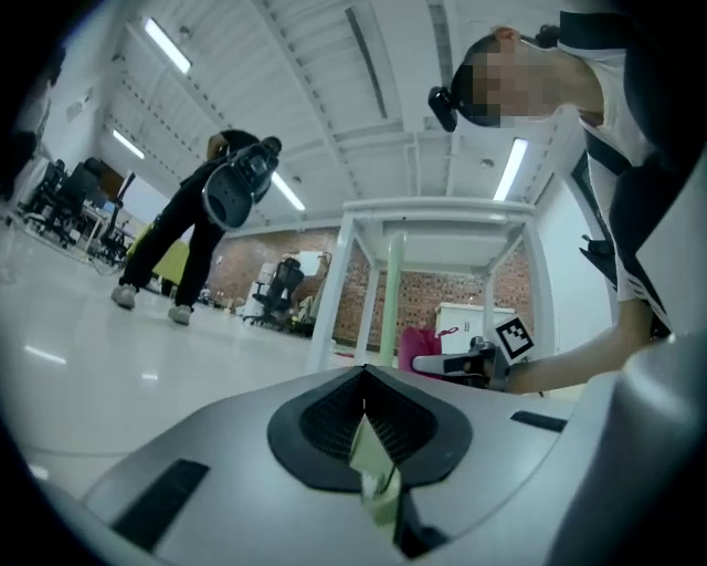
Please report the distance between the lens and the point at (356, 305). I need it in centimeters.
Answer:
288.3 cm
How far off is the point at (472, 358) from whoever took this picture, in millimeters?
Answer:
212 mm
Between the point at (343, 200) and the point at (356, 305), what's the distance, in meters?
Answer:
2.292 m
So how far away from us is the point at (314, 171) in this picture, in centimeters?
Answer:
281.9 cm
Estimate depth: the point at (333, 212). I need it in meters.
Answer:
3.866 m
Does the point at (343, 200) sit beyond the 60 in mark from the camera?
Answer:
yep
